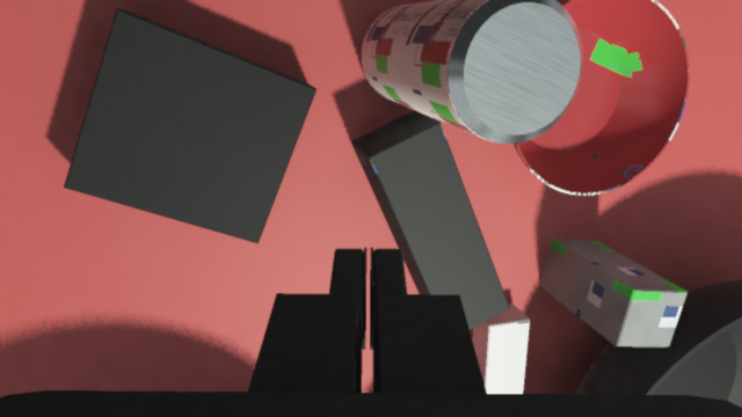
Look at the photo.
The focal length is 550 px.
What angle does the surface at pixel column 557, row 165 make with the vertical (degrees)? 37 degrees.
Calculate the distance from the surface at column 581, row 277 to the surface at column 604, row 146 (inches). 3.3 inches.
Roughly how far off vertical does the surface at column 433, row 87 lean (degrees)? 0 degrees.
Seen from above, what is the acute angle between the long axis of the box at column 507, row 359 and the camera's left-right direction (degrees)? 90 degrees.
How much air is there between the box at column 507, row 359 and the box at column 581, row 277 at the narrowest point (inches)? 0.9 inches.
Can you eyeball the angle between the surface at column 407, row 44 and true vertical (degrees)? 0 degrees.
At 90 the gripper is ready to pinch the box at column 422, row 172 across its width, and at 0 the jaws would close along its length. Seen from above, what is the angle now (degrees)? 66 degrees.
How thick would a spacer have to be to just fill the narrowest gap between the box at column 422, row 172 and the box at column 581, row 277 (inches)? 1.8 inches.
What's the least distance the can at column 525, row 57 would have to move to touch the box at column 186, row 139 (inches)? 1.2 inches.
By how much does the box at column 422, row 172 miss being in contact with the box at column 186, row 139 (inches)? 1.4 inches.
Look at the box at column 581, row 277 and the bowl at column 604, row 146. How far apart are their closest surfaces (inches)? 1.7 inches.
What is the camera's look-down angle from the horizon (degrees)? 67 degrees.
